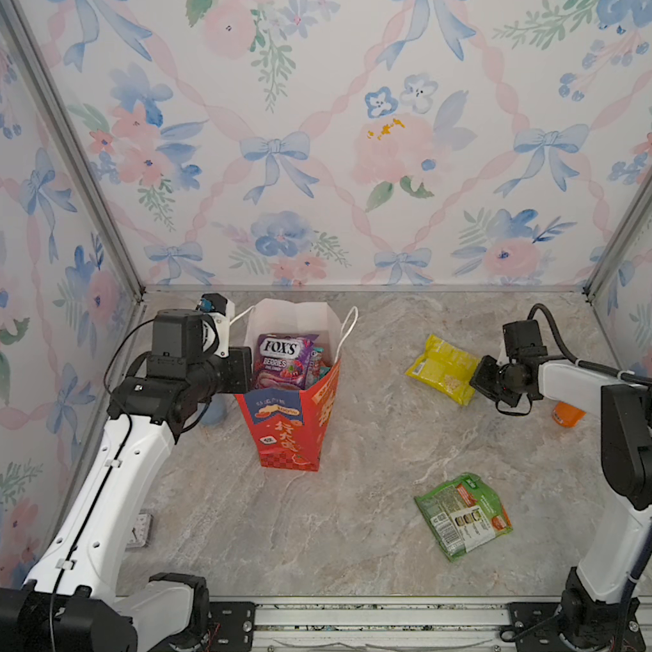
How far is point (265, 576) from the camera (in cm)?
80.8
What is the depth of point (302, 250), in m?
1.183
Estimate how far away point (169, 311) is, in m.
0.608
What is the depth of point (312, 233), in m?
1.143
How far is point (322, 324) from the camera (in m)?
0.884
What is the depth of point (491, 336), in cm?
114.3
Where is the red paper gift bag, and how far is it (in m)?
(287, 427), 0.810 m
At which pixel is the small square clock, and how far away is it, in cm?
(139, 537), 81.8 cm
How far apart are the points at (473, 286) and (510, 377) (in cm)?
46.3
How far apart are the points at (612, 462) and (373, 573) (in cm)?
43.9
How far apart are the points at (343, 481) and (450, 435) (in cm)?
24.2
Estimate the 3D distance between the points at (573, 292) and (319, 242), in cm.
67.2
